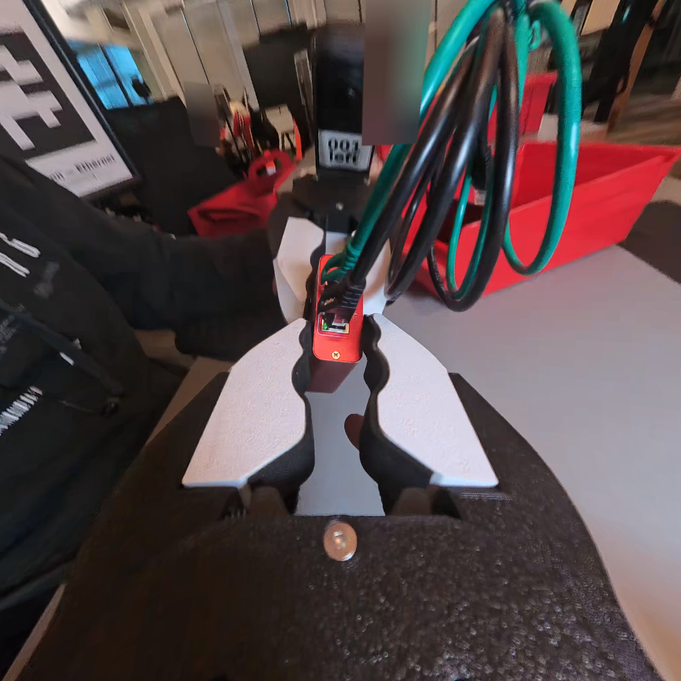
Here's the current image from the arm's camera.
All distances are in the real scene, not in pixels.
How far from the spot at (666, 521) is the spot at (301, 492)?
It comes to 22.7 centimetres.

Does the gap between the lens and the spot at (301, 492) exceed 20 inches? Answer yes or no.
No.

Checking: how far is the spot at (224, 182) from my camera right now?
108.8 centimetres from the camera.

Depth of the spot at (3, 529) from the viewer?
The camera is 18.9 centimetres from the spot at (3, 529).

